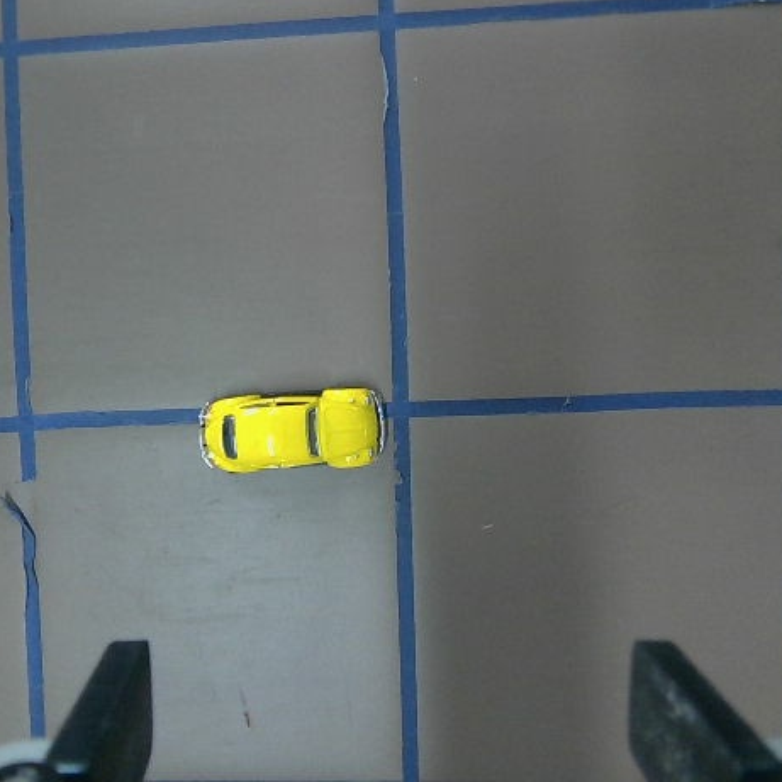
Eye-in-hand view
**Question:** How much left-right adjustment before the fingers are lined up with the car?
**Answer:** Just about 0.035 m left.

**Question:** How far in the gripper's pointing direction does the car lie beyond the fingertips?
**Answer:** That'd be 0.300 m.

